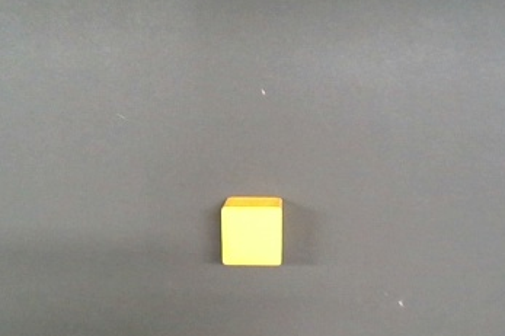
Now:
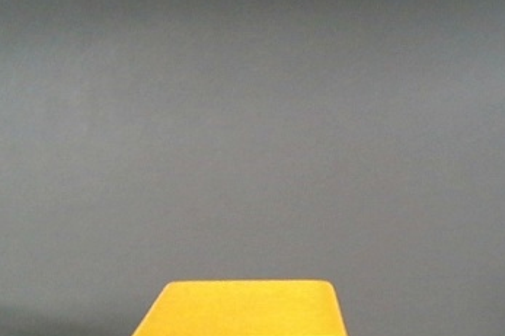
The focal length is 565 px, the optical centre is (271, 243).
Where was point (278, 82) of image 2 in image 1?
out of view
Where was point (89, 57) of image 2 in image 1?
out of view
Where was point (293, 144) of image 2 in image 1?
out of view
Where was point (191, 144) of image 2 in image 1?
out of view
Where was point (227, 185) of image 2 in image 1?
out of view
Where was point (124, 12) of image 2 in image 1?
out of view
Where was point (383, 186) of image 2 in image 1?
[1, 138]
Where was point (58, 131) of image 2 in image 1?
out of view
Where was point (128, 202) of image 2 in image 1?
out of view
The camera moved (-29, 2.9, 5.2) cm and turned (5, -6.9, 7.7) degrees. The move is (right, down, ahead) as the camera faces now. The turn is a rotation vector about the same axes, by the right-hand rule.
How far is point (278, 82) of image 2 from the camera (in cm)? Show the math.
Match in image 1: out of view, so can't triangulate
Depth ≈ 48.7 cm
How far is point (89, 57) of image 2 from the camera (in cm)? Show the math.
Match in image 1: out of view, so can't triangulate
Depth ≈ 50.1 cm
